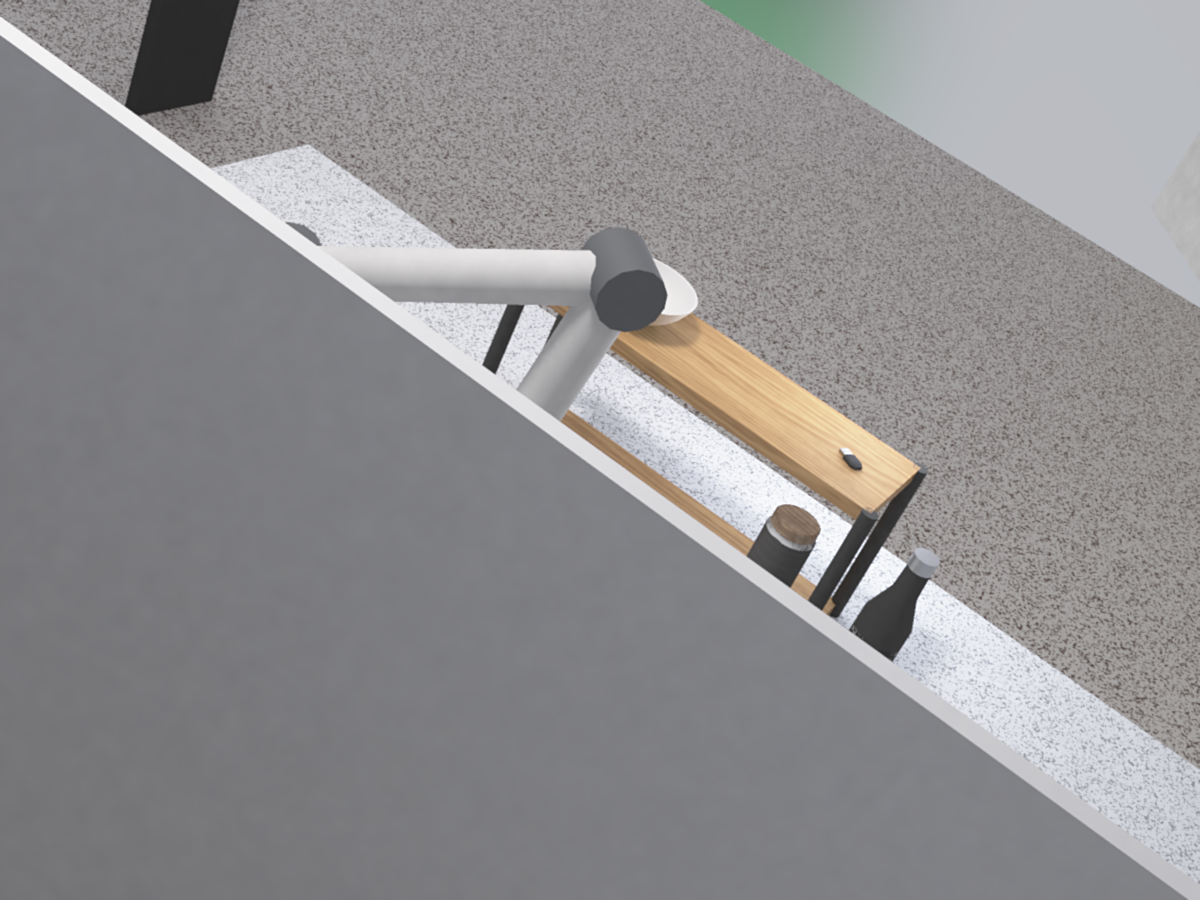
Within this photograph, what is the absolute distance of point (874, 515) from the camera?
184.8cm

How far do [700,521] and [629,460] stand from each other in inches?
4.99

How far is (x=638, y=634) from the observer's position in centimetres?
113.0

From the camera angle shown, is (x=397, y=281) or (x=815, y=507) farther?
(x=815, y=507)

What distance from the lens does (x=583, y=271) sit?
70.27 inches

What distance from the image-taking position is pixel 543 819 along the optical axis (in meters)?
1.23

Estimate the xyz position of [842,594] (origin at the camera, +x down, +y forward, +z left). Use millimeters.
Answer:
(177, 2071, -298)

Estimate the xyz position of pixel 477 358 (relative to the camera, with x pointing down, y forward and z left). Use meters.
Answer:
(-0.122, 2.256, 0.164)

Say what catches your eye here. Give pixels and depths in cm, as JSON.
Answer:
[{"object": "USB stick", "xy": [850, 459], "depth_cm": 191.2}]

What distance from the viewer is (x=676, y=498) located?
2135 millimetres

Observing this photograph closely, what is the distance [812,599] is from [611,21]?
4316 millimetres

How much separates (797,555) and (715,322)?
8.080 feet

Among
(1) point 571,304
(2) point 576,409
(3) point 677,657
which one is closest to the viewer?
(3) point 677,657

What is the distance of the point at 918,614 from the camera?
216.8 centimetres

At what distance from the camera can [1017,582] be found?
12.789ft

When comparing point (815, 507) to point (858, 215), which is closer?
point (815, 507)

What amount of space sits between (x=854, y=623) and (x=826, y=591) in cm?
4.7

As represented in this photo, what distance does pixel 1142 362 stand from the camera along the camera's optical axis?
5.25 metres
